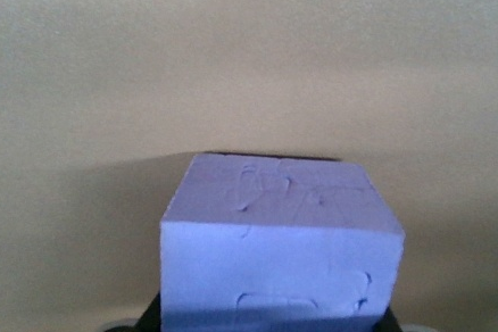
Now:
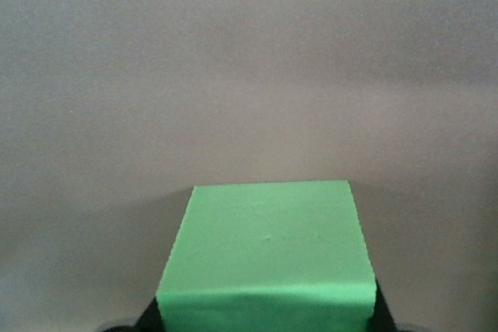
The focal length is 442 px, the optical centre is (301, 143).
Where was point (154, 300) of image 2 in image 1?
on the gripper
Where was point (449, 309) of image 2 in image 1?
out of view
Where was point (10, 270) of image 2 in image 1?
out of view
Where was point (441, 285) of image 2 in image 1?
out of view
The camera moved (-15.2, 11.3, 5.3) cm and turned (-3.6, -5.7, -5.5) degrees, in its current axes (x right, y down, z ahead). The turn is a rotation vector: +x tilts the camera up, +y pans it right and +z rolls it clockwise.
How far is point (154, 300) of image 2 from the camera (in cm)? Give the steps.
In image 1: it moves with the camera, so can't triangulate
Depth ≈ 13.5 cm
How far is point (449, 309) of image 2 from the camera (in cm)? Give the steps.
In image 1: out of view, so can't triangulate
Depth ≈ 19.9 cm
